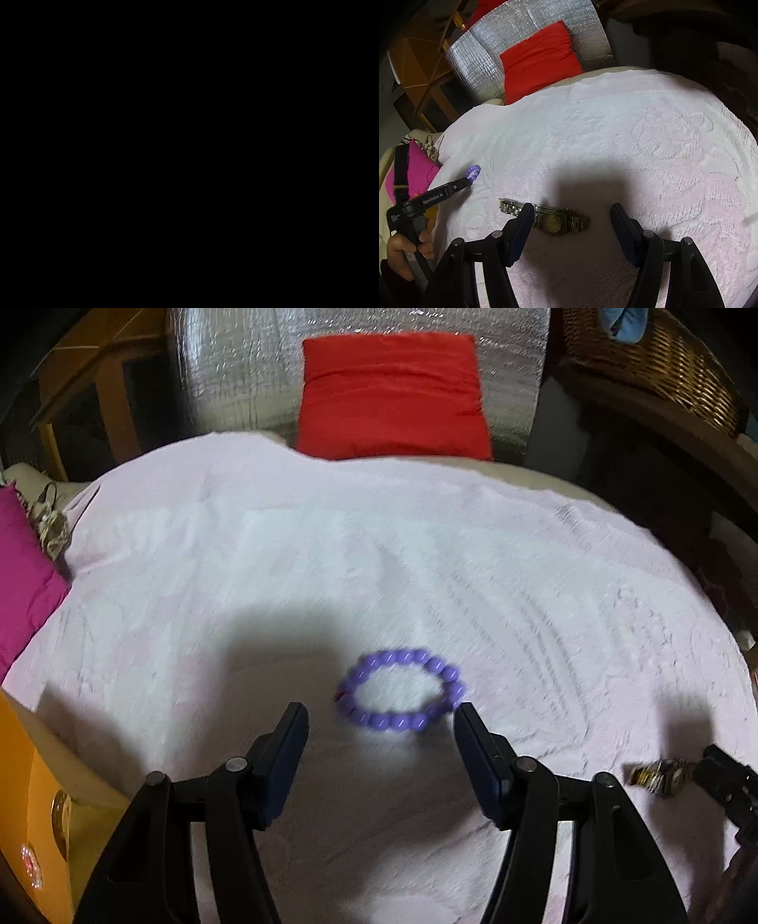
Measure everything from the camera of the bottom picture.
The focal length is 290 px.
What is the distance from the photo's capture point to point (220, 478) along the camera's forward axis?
0.292 m

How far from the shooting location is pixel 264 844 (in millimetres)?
95

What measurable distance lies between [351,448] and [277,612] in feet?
1.407

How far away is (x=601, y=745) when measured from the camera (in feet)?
0.387

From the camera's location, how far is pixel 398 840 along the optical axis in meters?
0.098

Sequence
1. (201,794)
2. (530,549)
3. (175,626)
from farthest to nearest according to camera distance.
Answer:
(530,549)
(175,626)
(201,794)

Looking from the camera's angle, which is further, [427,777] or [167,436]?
[167,436]

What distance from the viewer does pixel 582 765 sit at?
113 millimetres

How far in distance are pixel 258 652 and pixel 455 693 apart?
0.113 metres

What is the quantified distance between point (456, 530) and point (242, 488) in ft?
0.831

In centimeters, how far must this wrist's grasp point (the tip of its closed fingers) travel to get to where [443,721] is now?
3.2

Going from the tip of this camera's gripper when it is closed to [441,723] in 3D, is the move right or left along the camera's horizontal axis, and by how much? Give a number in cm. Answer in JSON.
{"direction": "right", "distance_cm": 3.0}

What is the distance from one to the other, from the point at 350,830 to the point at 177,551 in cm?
30.8

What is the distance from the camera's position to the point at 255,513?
0.271m

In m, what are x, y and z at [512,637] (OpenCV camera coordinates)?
(0.082, 0.002, 0.165)

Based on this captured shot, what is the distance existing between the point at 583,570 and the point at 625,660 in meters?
0.094

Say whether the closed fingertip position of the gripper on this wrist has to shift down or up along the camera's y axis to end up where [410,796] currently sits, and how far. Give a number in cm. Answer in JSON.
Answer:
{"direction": "down", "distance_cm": 3.5}

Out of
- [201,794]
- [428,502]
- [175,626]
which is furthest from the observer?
[428,502]

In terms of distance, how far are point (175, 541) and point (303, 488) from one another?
165 mm

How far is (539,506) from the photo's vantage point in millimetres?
281

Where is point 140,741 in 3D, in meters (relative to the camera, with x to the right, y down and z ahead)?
(-0.141, 0.064, 0.121)

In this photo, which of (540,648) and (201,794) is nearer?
(201,794)

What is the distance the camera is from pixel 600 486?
24.24 inches

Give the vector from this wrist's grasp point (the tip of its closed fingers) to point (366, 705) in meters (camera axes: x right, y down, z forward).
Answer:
(-0.005, 0.001, 0.009)

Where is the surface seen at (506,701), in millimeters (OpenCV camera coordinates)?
(67, 36, 139)

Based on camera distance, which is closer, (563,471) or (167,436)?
(167,436)

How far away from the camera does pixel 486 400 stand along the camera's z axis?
54.3 centimetres
